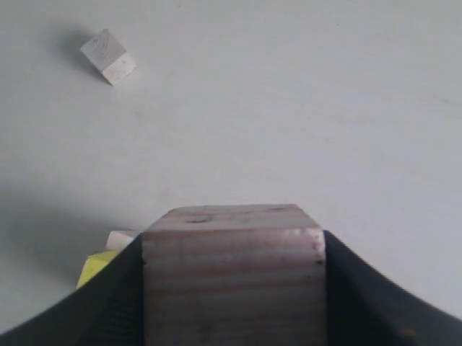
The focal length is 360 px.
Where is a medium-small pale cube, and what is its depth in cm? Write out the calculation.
Location: (103, 50)
Opposite edges: (97, 68), (121, 45)
Size in pixels = √((121 − 97)² + (68 − 45)²) = 33 px
True size ≈ 3.7 cm
Distance = focal length × true size / size in pixels = 360 × 3.7 / 33 = 40.4 cm
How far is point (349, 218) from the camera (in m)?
0.395
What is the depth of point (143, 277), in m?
0.094
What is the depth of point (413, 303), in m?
0.072
